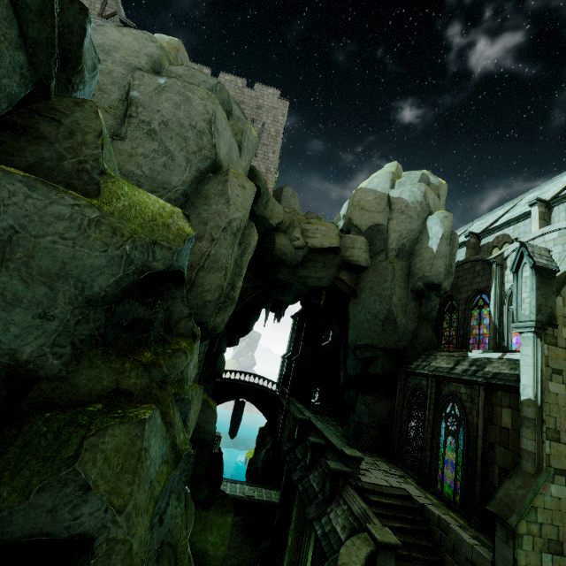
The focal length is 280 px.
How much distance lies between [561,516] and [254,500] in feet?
68.9

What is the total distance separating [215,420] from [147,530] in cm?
807

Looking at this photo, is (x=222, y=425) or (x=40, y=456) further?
(x=222, y=425)

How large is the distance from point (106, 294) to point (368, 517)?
43.0 ft

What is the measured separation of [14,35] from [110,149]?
87.7 inches

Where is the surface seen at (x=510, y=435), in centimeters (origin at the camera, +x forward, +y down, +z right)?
(1122, 605, 903)

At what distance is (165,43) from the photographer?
12633mm

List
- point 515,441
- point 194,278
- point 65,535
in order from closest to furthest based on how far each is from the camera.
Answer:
1. point 65,535
2. point 194,278
3. point 515,441

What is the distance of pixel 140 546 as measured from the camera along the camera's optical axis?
358 centimetres

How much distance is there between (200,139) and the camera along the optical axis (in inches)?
375

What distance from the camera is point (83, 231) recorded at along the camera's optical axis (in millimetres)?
4395

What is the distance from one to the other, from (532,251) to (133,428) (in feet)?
48.4

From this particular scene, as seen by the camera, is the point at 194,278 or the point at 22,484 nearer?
the point at 22,484

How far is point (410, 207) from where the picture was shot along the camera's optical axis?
21234 mm

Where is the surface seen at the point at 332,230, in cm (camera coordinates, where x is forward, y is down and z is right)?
(2100, -390, 371)

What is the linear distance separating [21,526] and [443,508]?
1572 cm

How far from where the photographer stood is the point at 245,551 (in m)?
24.6

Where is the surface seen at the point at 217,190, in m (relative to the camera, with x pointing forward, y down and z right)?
(9.40, -3.07, -2.16)

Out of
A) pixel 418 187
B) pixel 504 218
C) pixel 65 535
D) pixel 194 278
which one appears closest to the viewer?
pixel 65 535

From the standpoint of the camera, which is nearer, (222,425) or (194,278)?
(194,278)

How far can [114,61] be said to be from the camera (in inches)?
395

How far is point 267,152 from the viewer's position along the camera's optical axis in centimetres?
2402

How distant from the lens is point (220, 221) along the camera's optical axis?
29.3ft
